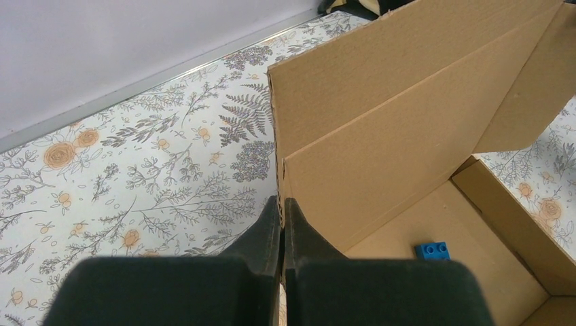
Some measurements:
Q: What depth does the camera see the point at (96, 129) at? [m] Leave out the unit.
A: 0.413
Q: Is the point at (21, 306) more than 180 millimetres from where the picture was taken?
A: Yes
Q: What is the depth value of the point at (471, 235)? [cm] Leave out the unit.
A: 37.6
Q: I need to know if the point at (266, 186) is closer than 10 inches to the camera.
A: No
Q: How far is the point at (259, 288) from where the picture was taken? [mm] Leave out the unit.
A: 47
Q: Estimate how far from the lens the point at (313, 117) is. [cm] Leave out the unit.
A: 13.3
